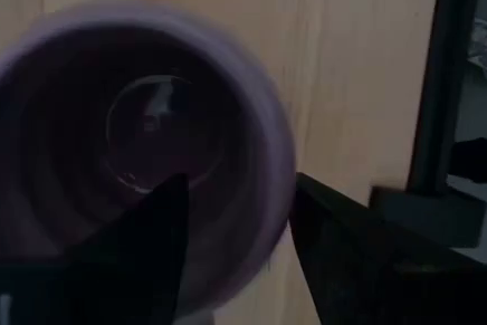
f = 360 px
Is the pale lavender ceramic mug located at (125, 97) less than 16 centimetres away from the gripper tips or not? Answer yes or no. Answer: Yes
